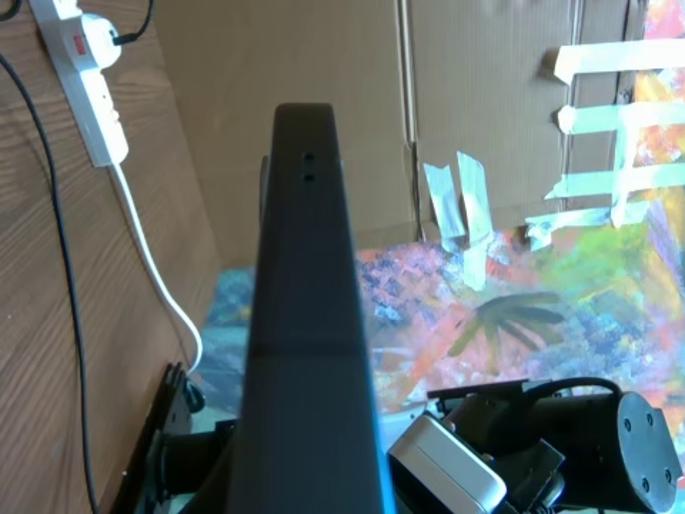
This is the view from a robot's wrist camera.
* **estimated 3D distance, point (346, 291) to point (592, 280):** 47.3 inches
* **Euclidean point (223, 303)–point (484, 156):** 25.5 inches
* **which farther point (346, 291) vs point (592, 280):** Point (592, 280)
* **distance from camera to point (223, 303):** 41.6 inches
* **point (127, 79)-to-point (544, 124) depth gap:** 11.9 inches
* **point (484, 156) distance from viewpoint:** 37.7 inches
